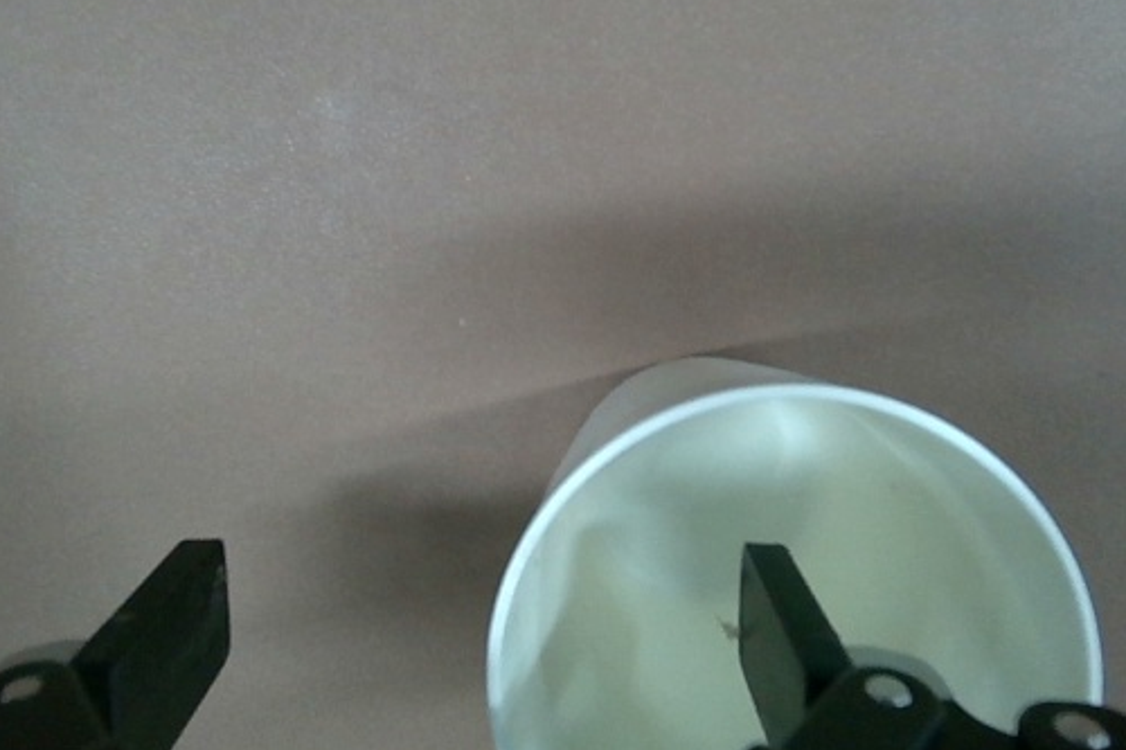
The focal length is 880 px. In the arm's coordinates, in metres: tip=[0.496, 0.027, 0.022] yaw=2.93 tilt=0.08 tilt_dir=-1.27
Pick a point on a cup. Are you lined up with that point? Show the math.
Cup: pixel (933, 561)
Going straight down, the gripper lands at: (497, 539)
Error right in the picture ≈ 0.084 m
Error up in the picture ≈ 0.005 m (measured in the arm's xy plane; from this camera angle, the point appears below the landing spot)
Picture right, in the arm's axes = (cos(yaw), sin(yaw)) = (cos(2.93), sin(2.93)) = (-0.978, 0.210)
Picture up, in the arm's axes = (-sin(yaw), cos(yaw)) = (-0.210, -0.978)
Move = error right · picture right + error up · picture up = 0.084 · (-0.978, 0.210) + 0.005 · (-0.210, -0.978) = (-0.083, 0.013) m
Goal = tip + move = (0.496, 0.027) + (-0.083, 0.013) = (0.413, 0.040) m
Distance to move = √((-0.083)² + 0.013²) = 0.084 m
Lined up (within 0.02 m)? 0.084 ≥ 0.02, so no
